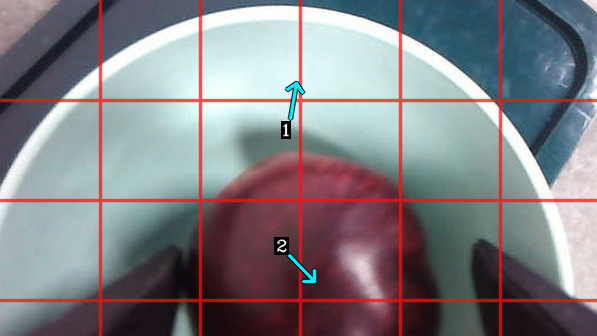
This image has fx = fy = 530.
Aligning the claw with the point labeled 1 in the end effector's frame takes 1.0 centimetres to the left and 3.3 centimetres up.
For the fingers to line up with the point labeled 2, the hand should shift 0.4 centimetres to the left.
